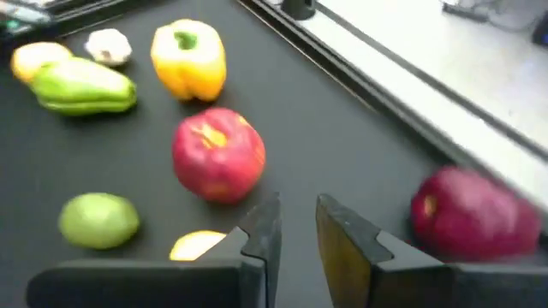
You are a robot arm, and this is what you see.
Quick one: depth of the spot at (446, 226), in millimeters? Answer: Approx. 210 millimeters.
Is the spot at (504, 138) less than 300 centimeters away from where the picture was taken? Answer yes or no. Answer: Yes.
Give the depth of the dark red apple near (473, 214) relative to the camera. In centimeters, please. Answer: Approx. 20.1 centimeters.
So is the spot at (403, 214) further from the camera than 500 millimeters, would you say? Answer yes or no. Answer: No.
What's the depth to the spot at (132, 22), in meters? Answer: Approx. 0.450 meters.
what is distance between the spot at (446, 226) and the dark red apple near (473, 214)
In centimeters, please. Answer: Approx. 2.0 centimeters.
